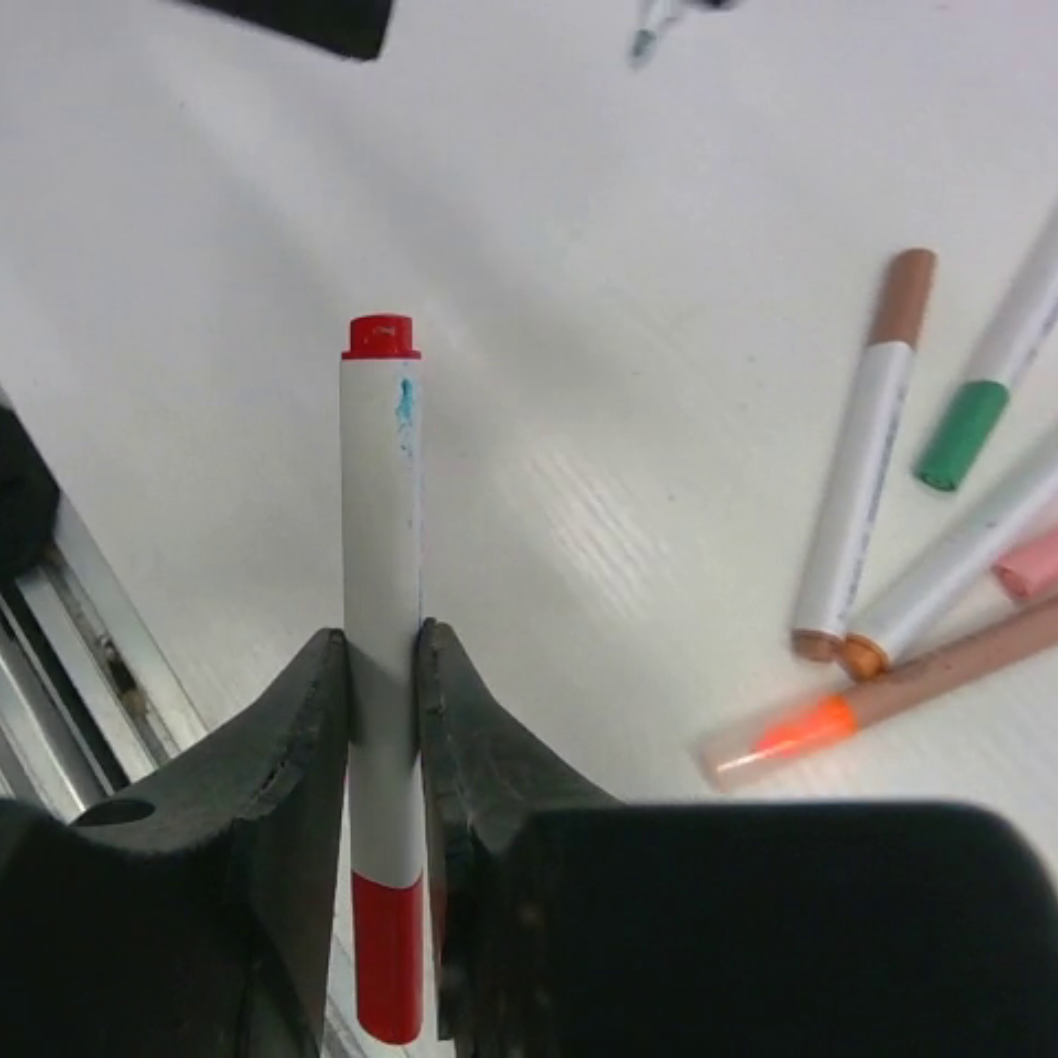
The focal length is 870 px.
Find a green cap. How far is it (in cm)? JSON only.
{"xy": [977, 406], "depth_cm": 23.7}
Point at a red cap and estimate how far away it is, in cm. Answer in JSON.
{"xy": [375, 336], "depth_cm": 13.0}
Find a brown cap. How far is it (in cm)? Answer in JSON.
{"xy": [913, 265], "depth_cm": 24.8}
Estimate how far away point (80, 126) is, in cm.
30.5
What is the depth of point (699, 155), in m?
0.271
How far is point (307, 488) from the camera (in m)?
0.267
